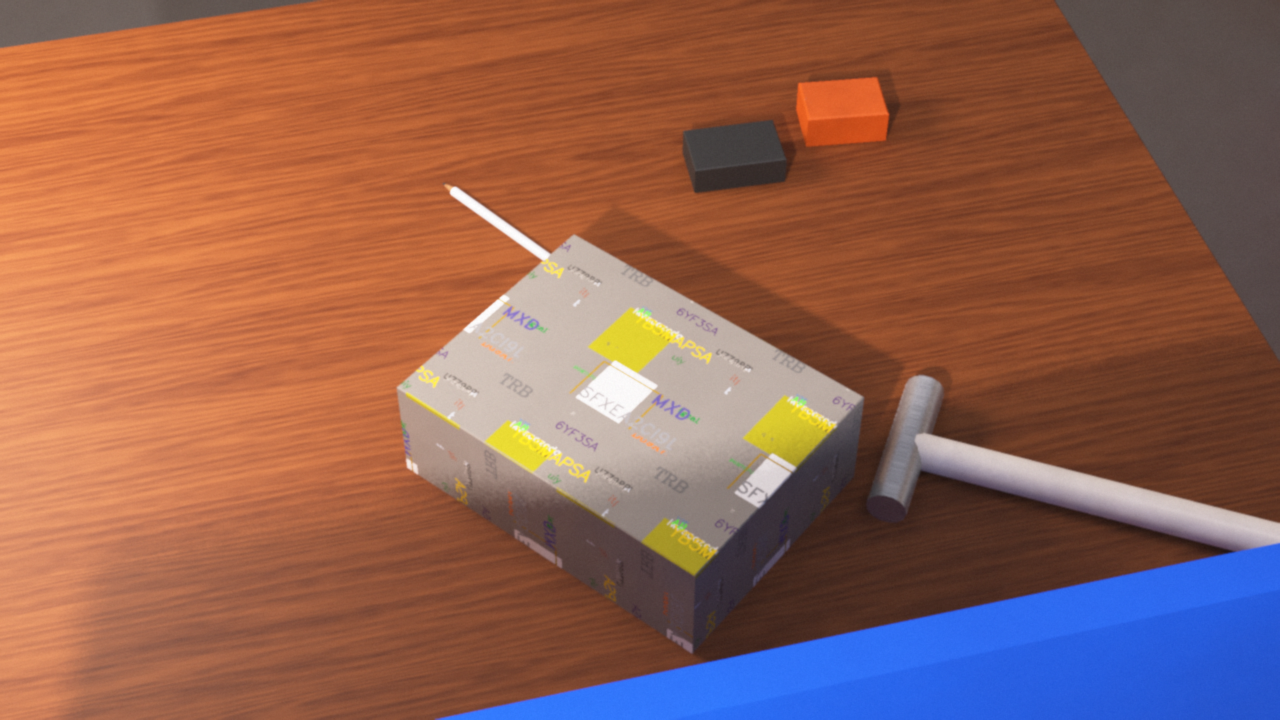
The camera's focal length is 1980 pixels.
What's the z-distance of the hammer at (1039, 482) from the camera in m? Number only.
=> 1.30
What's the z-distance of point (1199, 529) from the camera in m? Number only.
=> 1.28
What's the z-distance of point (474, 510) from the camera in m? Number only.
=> 1.31
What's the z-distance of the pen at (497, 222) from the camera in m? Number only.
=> 1.49
